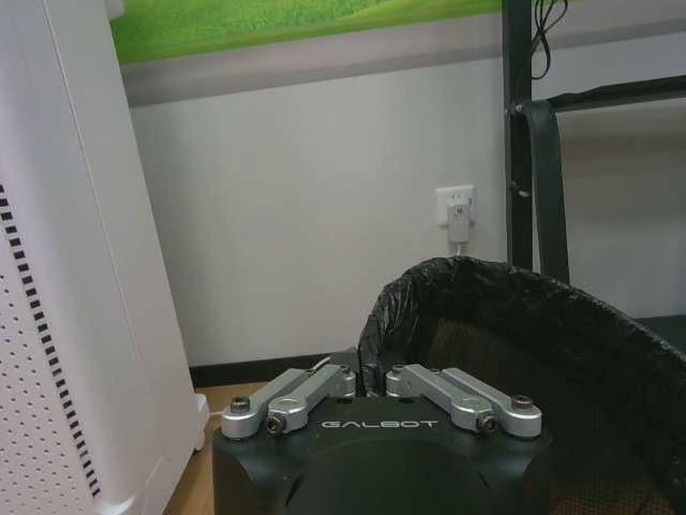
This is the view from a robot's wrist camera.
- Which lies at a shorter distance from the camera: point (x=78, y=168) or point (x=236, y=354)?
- point (x=78, y=168)
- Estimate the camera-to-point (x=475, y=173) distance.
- 93 cm
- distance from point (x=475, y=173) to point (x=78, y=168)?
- 75 cm
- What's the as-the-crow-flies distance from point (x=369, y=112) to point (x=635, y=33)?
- 56 cm
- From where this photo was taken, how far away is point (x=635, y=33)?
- 85 cm
